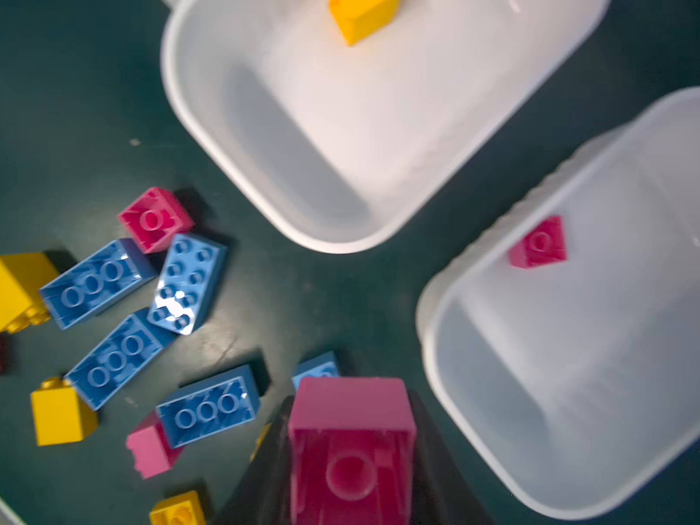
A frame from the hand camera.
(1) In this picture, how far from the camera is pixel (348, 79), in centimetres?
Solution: It's about 21.5 centimetres away.
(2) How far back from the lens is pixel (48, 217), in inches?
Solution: 8.5 inches or so.
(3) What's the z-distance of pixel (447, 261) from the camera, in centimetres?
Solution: The camera is 23.8 centimetres from pixel (447, 261).
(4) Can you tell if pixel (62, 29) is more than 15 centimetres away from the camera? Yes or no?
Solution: yes
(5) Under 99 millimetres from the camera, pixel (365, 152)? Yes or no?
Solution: no
